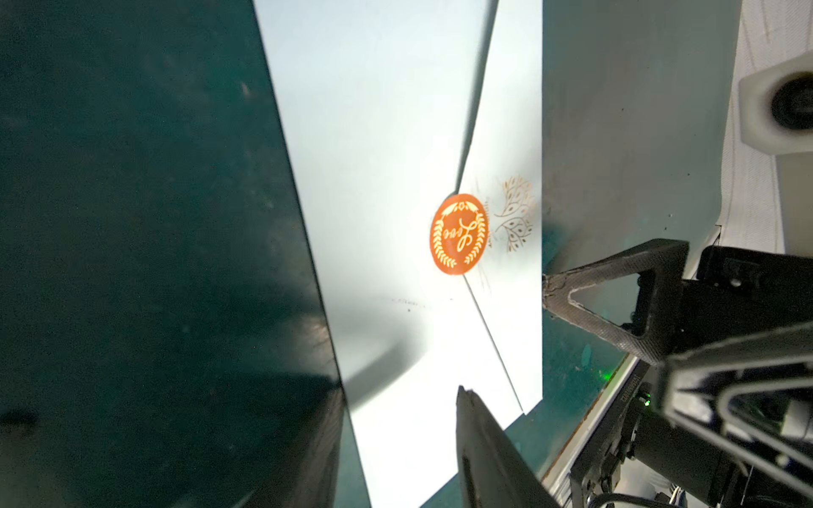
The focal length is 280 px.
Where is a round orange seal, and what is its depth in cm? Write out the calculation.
Position in the image: (458, 237)
Endpoints: (453, 274), (465, 194)
Apparent size = √((465 - 453)² + (274 - 194)²) = 81 px
Real size ≈ 3.0 cm
Depth = focal length × real size / apparent size = 280 × 3.0 / 81 = 10.4 cm
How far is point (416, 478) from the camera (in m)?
0.122
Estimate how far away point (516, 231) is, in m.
0.131
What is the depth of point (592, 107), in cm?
15.2
